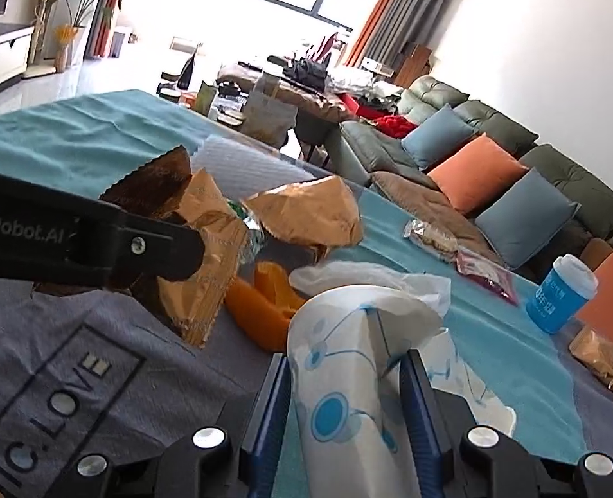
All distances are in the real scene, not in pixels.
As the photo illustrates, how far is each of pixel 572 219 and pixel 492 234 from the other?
14.06 inches

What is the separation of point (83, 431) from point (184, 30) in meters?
5.291

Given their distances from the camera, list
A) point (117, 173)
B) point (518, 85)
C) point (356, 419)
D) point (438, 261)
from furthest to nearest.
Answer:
point (518, 85) > point (438, 261) > point (117, 173) > point (356, 419)

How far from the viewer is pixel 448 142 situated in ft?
6.873

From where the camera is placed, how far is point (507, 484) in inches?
2.10

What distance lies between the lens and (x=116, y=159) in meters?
0.305

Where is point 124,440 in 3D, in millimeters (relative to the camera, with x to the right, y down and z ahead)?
(-76, 75, 134)

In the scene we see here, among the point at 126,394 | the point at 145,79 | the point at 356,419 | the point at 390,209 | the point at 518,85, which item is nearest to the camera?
the point at 356,419

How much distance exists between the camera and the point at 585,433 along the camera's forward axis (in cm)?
23.9

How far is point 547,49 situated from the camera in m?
2.003

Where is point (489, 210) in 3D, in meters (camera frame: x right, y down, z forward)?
(0.818, -0.182, 1.639)

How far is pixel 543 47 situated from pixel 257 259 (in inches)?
108.29

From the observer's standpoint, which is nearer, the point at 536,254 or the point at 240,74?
the point at 536,254

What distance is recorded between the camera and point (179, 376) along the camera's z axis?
17.2cm

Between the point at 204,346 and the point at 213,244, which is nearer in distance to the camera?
the point at 213,244

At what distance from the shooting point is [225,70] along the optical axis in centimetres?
230.8

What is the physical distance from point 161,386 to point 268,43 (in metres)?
5.243

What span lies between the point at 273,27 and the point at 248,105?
4155 millimetres

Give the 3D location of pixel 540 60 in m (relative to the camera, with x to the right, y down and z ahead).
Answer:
(1.499, -1.282, 2.055)

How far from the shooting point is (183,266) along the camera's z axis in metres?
0.141

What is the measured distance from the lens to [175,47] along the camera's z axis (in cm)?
436.3

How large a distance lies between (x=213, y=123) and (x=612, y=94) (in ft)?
6.981

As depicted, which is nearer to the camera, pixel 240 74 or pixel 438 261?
pixel 438 261
